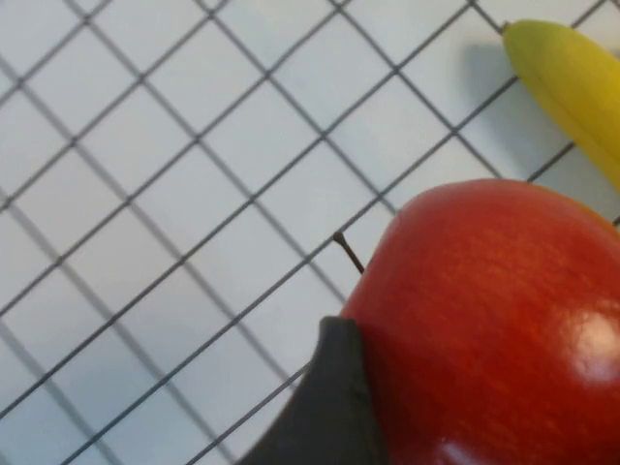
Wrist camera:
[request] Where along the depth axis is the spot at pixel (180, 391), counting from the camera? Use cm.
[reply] 29.4 cm
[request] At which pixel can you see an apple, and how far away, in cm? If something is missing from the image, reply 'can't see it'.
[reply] (495, 320), 8.1 cm
